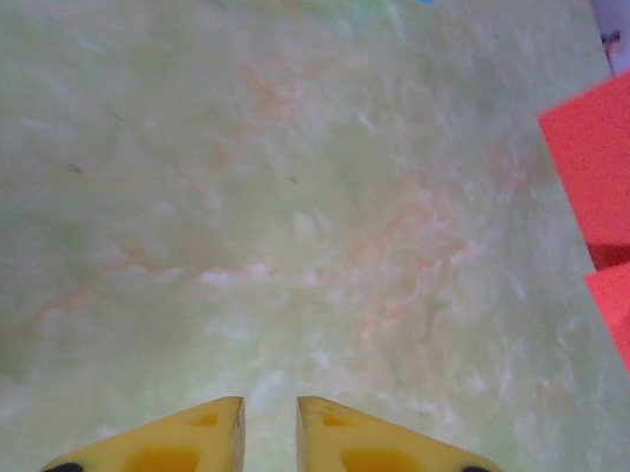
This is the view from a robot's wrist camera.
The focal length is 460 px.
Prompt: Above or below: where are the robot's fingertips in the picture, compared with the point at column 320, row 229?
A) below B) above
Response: A)

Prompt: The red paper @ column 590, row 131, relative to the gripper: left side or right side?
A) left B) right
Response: B)

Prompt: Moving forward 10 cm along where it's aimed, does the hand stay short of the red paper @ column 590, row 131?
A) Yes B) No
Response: A)

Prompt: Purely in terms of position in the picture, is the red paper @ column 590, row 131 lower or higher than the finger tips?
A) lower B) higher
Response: B)

